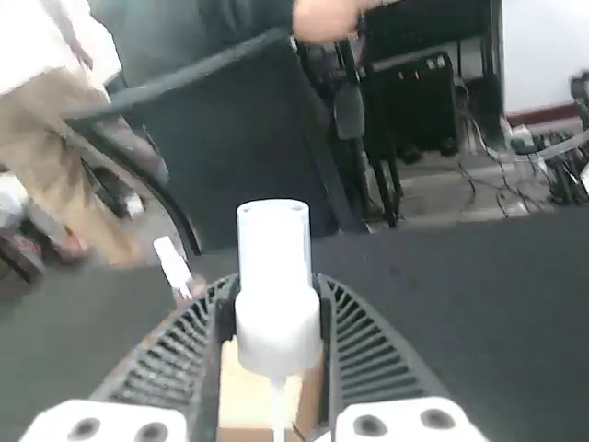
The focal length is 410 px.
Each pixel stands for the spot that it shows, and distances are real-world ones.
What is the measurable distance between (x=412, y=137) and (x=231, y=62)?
1175 millimetres

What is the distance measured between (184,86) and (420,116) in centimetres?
115.3

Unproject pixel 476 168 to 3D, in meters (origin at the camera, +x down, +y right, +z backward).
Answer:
(-0.194, 0.629, -1.502)

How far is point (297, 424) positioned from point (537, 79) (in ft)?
4.941

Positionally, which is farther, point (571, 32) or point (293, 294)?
point (571, 32)

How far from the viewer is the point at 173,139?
66.0 cm

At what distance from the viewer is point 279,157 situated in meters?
0.661

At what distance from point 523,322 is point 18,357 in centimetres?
65.4

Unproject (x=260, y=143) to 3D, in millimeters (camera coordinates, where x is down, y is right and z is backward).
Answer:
(-122, -64, -645)

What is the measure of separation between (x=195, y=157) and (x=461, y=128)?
125.8 centimetres

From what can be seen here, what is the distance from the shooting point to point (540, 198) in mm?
1306

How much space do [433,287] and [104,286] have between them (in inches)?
19.48

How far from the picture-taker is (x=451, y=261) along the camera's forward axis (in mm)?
442

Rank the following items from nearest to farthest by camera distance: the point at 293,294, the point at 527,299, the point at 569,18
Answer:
1. the point at 293,294
2. the point at 527,299
3. the point at 569,18

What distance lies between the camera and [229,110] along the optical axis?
613 millimetres

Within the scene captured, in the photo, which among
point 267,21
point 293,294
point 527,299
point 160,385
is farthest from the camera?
point 267,21

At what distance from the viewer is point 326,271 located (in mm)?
496

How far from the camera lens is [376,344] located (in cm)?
9.9

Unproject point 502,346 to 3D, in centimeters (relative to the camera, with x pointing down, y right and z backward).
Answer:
(10.8, 17.4, -36.1)

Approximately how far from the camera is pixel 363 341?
0.100 meters

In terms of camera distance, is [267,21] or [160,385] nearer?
[160,385]

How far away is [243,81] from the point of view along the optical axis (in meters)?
0.583

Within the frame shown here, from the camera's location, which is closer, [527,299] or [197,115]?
[527,299]
